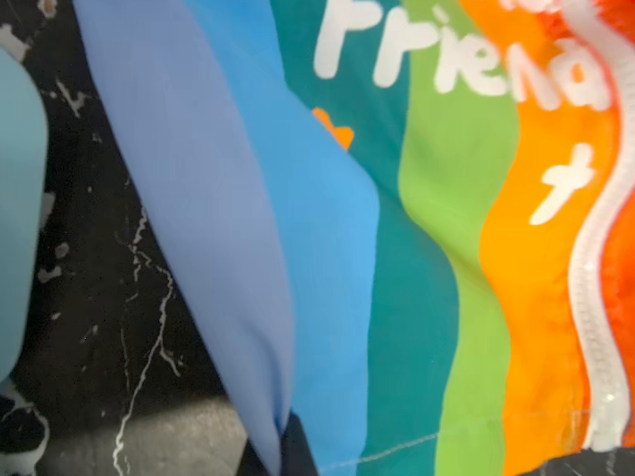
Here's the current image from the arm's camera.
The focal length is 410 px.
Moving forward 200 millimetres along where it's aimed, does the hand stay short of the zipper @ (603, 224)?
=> no
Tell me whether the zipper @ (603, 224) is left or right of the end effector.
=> right
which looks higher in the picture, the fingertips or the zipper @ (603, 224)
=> the zipper @ (603, 224)
